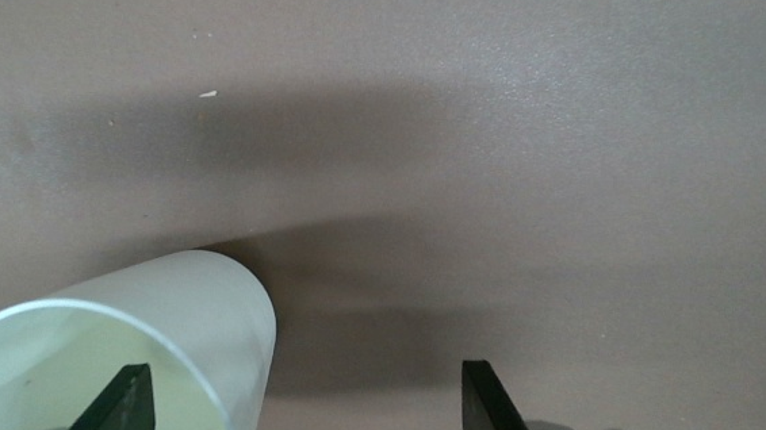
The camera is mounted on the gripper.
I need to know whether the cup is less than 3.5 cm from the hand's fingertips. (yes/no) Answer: No
